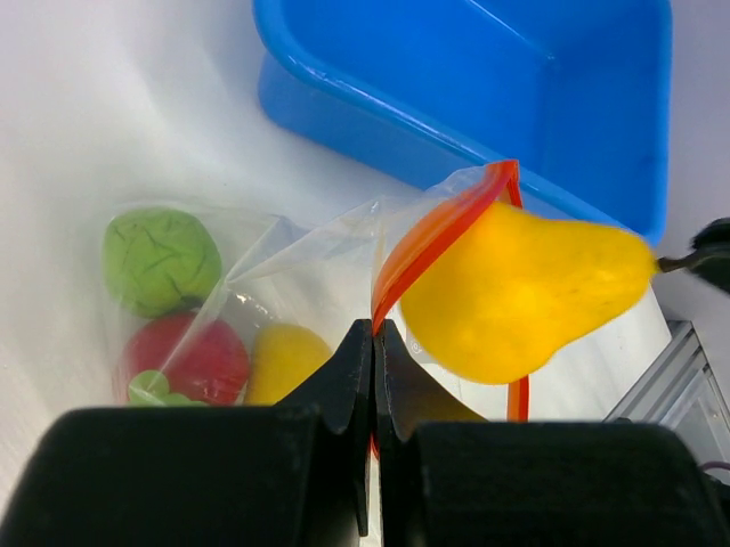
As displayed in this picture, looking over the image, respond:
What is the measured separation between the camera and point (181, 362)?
0.272 meters

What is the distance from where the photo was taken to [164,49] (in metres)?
0.335

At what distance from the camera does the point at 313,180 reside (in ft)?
1.245

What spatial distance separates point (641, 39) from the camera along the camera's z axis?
1.542ft

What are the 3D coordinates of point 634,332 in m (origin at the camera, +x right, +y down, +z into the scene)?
(0.342, 0.075, 0.572)

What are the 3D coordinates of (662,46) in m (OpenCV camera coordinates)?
(0.299, -0.234, 0.452)

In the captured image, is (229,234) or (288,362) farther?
(229,234)

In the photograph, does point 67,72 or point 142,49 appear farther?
point 142,49

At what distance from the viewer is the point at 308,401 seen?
0.269 feet

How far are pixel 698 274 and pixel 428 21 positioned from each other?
0.426 metres

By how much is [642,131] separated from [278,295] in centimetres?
38.8

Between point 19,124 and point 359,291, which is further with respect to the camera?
point 359,291

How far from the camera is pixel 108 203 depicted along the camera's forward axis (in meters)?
0.304

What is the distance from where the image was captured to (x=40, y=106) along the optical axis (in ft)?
0.959

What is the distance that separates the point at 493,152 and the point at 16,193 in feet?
1.032

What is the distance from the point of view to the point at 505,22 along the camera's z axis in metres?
0.517

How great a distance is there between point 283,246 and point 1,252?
7.08 inches
